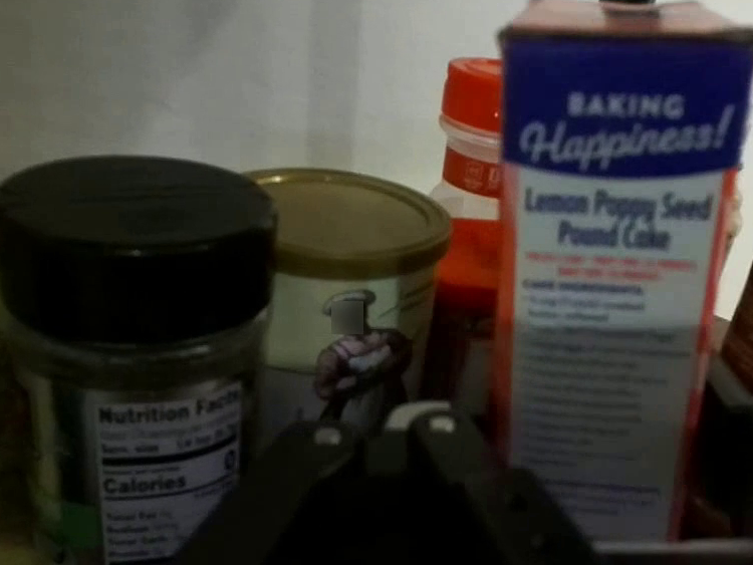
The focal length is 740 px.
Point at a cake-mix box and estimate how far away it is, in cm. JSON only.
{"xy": [624, 73], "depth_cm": 10.2}
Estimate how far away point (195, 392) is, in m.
0.151
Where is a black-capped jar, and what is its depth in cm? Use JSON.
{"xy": [134, 237], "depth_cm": 13.5}
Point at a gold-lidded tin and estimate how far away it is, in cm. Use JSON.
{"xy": [361, 244], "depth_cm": 19.0}
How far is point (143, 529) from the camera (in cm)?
16.1
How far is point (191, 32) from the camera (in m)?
0.374
